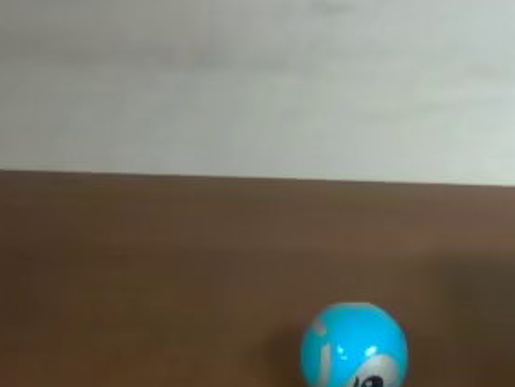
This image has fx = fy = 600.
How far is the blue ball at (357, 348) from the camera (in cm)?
32.8
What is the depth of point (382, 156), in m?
0.623
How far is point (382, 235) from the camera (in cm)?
52.7
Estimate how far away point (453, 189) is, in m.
0.616
